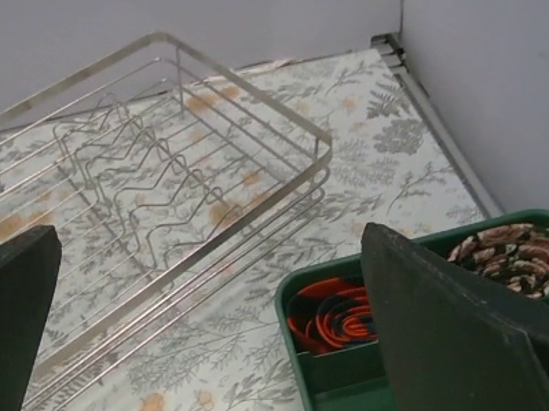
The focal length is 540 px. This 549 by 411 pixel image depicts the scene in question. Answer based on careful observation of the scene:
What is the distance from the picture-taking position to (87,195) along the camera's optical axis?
0.620m

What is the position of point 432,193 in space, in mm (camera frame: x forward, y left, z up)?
(573, -160, 14)

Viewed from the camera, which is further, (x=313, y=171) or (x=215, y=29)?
(x=215, y=29)

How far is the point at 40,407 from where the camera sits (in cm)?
46.0

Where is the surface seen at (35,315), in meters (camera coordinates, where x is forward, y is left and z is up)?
(0.126, 0.058, -0.027)

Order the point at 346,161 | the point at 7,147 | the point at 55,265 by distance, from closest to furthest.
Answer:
the point at 55,265 < the point at 346,161 < the point at 7,147

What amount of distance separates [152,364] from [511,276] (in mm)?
305

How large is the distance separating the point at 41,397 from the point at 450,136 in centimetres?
50.1

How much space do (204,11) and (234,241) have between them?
320 mm

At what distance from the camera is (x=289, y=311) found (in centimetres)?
41.9

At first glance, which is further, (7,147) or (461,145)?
(7,147)

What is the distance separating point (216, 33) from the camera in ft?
2.341

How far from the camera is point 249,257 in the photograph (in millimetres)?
542

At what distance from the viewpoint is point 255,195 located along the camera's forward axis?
1.948 feet

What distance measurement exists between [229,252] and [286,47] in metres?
0.346

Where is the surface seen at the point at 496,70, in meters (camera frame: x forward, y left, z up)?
(0.537, -0.212, 0.131)

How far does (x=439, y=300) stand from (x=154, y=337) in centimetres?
42.9

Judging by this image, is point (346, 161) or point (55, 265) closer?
point (55, 265)

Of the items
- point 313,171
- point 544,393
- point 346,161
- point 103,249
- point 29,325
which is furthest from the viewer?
point 346,161

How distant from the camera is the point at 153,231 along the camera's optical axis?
0.576m

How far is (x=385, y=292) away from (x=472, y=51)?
509 mm

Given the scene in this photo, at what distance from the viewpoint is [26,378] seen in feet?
0.399

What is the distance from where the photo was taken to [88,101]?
0.740 metres
